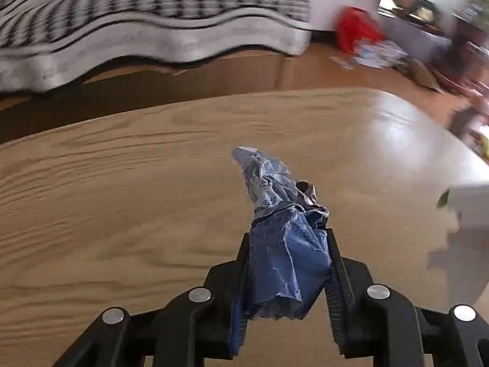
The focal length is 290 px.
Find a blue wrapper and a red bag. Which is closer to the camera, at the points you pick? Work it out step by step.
Blue wrapper: pixel (290, 261), depth ~ 8.5 cm
Red bag: pixel (355, 26), depth ~ 191.9 cm
Compare the depths: 8.5 < 191.9
Closer to the camera: blue wrapper
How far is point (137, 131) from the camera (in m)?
0.294
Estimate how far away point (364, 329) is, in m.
0.066
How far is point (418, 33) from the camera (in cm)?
203.3
